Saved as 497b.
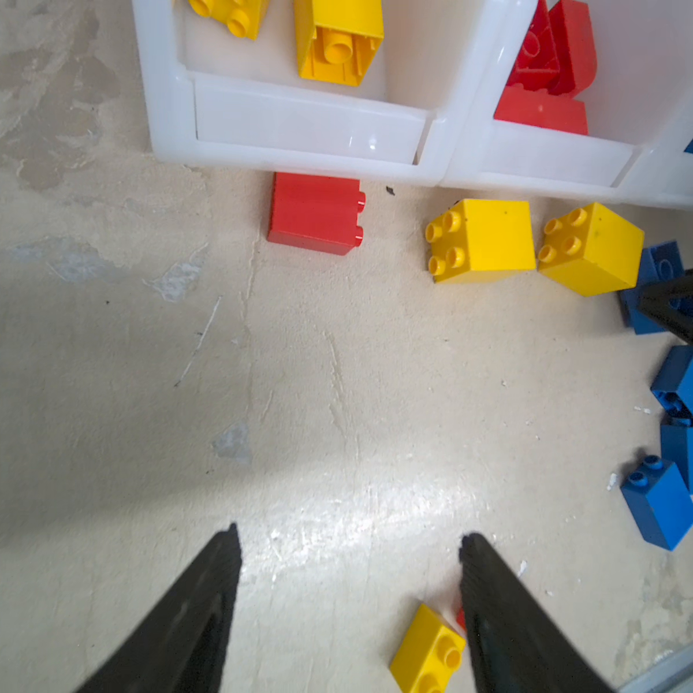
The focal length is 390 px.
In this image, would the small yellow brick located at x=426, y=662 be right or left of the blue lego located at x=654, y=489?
Left.

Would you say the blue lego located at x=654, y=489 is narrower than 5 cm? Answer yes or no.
Yes.

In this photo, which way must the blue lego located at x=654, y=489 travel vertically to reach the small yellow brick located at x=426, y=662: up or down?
Down.

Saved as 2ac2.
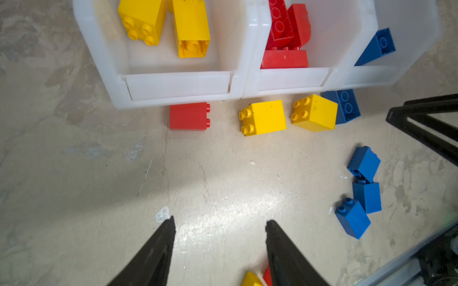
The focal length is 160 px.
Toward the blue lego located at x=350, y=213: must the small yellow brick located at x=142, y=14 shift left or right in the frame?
Right.

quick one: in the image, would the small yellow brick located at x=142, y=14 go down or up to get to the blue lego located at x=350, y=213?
Down.

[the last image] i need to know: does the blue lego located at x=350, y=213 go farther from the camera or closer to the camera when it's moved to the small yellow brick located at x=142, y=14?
Closer.

